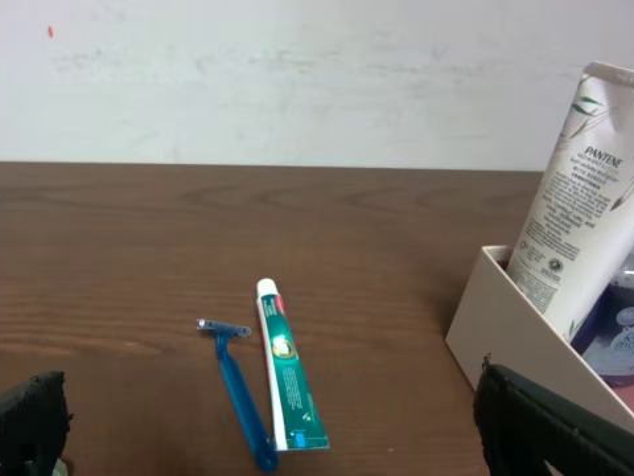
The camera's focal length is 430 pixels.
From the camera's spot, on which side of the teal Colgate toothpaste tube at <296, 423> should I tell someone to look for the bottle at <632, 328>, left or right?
right
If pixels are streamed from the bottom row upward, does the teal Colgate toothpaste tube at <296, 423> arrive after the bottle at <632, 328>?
no
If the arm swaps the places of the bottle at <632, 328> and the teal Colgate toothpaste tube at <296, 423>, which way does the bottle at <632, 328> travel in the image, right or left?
left
